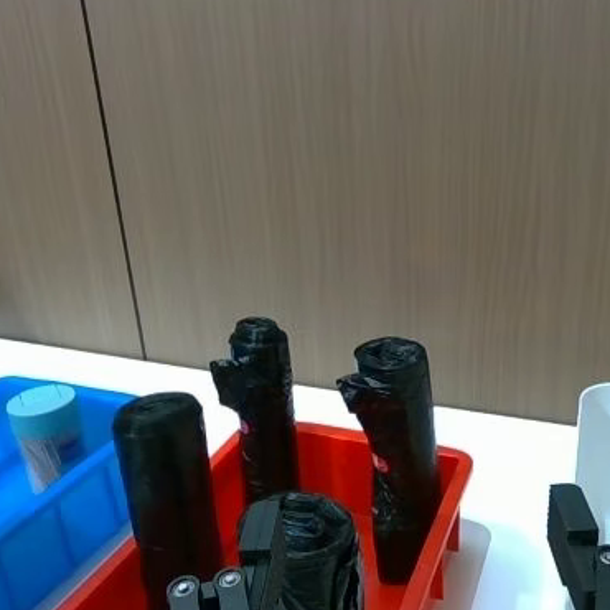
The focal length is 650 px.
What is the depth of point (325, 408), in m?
0.665
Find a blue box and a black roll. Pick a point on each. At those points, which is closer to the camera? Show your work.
Blue box: at (35, 538), depth ≈ 40.8 cm
Black roll: at (160, 432), depth ≈ 32.3 cm
Compare the depths: 32.3 < 40.8
Answer: black roll
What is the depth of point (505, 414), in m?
0.648
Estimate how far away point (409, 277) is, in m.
0.626
